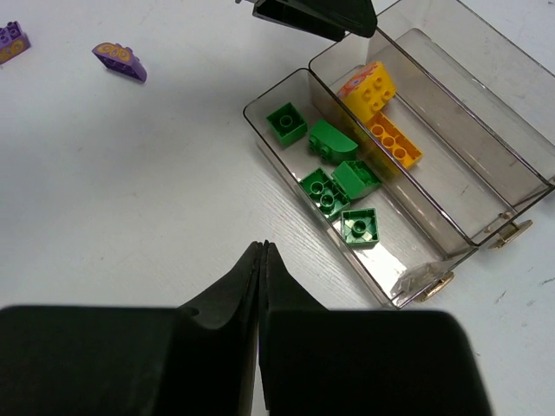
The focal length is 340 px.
**Question:** The point at 316,140 or the point at 205,314: which one is nearer the camera?
**Answer:** The point at 205,314.

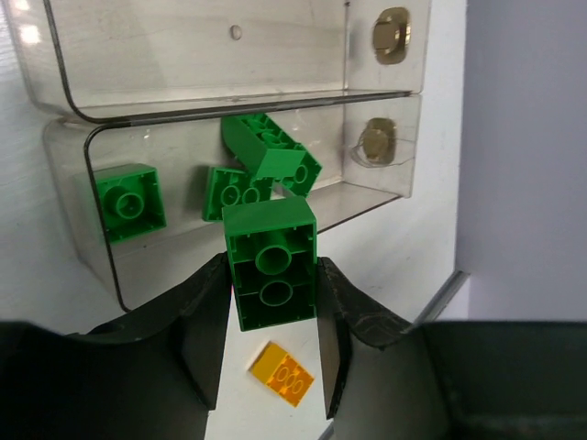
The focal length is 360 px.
**Question:** The point at 18,63 or the point at 391,302: which one is nearer the camera?
**Answer:** The point at 18,63.

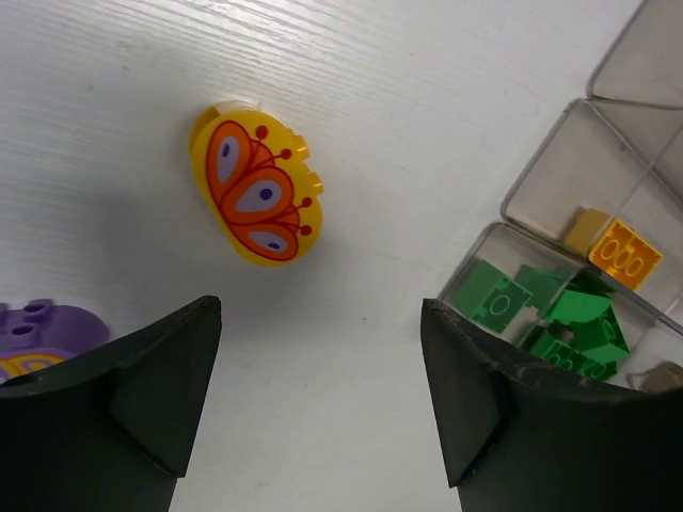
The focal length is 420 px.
**Question:** The point at 329,33 or the point at 216,484: which one is nearer the camera?
**Answer:** The point at 329,33.

